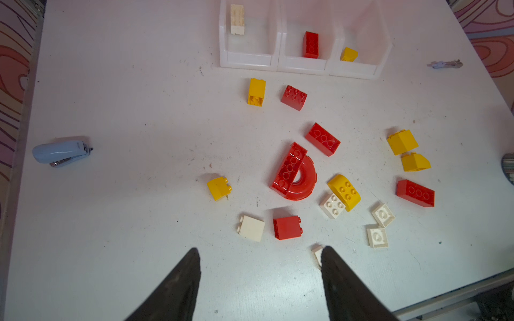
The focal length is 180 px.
[request] Measure the sideways offset of the red cube at (411,192) from the jaws.
1) right by 30.3 cm
2) left by 30.3 cm
[reply] 1)
[request] How distant is the yellow brick at (341,187) from the gripper fingertips?
1) 17.1 cm
2) 10.0 cm
3) 29.2 cm
4) 49.8 cm
[reply] 3)
[request] The red cube at (411,192) is how far from the camera?
1) 21.6 cm
2) 35.5 cm
[reply] 2)
